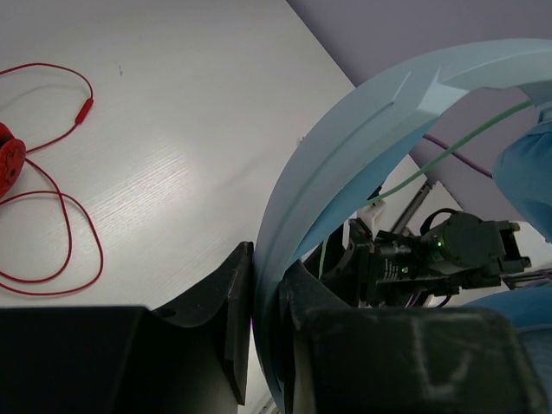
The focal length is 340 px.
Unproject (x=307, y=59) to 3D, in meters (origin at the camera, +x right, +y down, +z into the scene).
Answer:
(0.069, -0.324, 0.745)

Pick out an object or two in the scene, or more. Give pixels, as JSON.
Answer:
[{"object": "thin green cable", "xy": [474, 134]}]

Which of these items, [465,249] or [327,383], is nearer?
[327,383]

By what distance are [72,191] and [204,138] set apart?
0.690ft

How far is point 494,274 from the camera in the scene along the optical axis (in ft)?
1.286

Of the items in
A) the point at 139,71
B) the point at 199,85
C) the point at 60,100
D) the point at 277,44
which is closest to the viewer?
the point at 60,100

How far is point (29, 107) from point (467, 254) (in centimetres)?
56.2

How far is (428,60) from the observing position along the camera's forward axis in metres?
0.090

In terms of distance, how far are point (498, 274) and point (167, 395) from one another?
0.443 metres

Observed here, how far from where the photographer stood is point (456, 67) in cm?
8.5

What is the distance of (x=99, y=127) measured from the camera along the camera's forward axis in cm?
48.4

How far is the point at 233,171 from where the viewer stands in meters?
0.562

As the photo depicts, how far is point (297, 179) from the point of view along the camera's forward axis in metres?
0.097

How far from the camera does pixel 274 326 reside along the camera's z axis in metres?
0.106

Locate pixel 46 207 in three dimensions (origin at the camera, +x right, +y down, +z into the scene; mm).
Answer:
(-285, 1, 420)

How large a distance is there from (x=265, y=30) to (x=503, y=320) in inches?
30.77

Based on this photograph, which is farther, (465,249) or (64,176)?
(64,176)

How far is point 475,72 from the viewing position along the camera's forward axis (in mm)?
84
